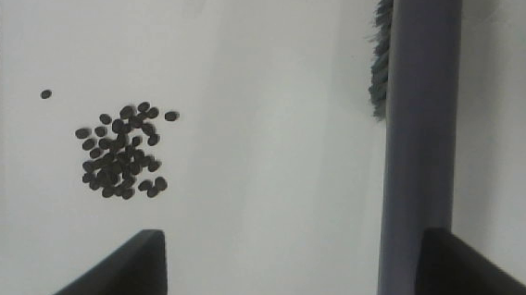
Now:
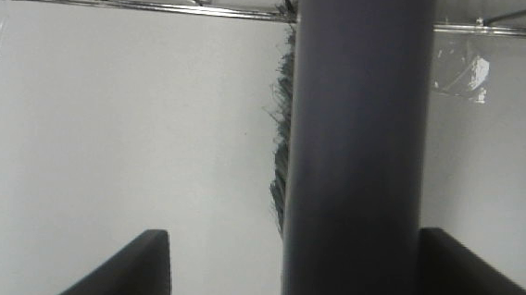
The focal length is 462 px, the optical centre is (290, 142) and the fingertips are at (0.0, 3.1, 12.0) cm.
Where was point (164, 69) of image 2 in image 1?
[302, 16]
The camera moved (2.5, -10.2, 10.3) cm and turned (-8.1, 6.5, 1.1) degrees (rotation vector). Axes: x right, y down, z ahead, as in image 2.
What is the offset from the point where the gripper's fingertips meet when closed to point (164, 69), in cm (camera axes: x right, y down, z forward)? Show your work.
Match in image 1: (302, 16)
Lens distortion: small
With the camera's turn undone = (302, 16) rotated by (8.1, -6.5, -1.1) degrees = (245, -58)
Disparity in y = -58 - 69 = -127 px
Pixels from centre = -58 - 142 = -200 px
Depth = (focal length × move down - pixels from centre × move ahead) / disparity = (462 × (-10.2) - (-200) × 10.3) / (-127) = (-4712.4 - (-2060)) / (-127) = -2652.4 / (-127) = 20.9 cm
Right of the camera = (x - centre x) × depth / focal length = (164 - 290) × 20.9 / 462 = -5.7 cm
Down from the camera = (y - centre y) × depth / focal length = (69 - 142) × 20.9 / 462 = -3.3 cm
Offset = (right, down, depth) - fingertips = (-5.7, -3.3, 20.9) - (0.0, 3.1, 12.0) = (-5.7, -6.4, 8.9) cm
Between the fingers? no
